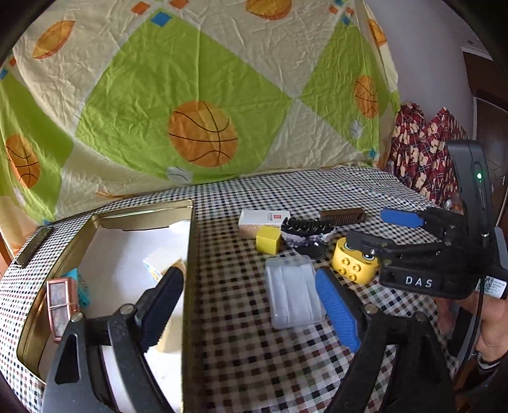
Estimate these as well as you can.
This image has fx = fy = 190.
would the yellow cube at pixel x=269, y=235 be more than 6 cm across
Format: JSON
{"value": false}
